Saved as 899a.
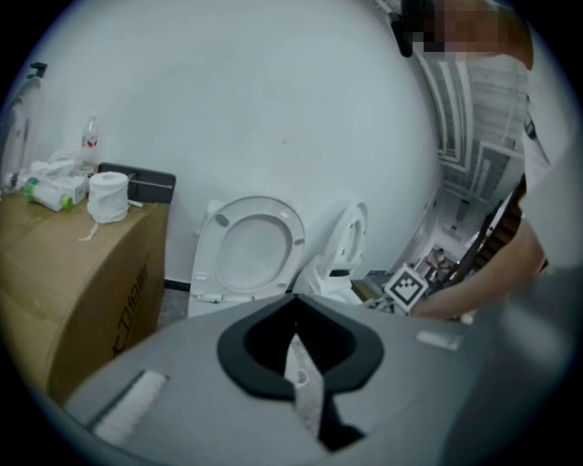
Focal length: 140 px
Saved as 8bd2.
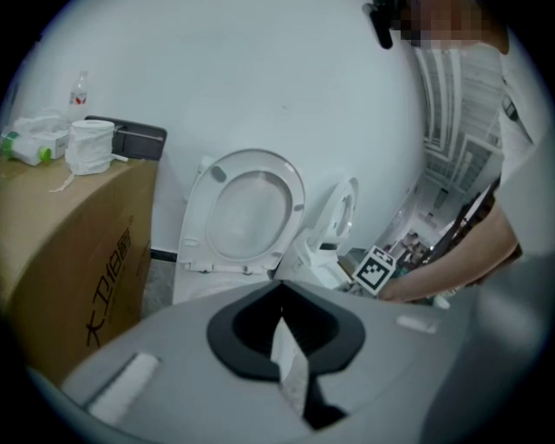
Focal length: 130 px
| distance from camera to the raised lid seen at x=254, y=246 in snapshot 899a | 44 cm |
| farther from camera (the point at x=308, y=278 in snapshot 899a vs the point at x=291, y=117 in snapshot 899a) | the point at x=308, y=278 in snapshot 899a |
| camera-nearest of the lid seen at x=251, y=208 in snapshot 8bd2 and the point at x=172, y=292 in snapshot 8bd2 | the lid seen at x=251, y=208 in snapshot 8bd2 |
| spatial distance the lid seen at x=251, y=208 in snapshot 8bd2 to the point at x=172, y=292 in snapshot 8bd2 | 72 cm |
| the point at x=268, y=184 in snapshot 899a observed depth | 66 cm |
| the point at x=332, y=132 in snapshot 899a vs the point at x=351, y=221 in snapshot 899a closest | the point at x=332, y=132 in snapshot 899a |
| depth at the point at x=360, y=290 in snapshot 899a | 156 cm |
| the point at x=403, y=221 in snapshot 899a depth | 162 cm |
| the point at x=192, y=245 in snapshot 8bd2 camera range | 33 cm |
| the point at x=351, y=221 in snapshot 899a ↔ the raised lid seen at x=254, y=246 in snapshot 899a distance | 66 cm |
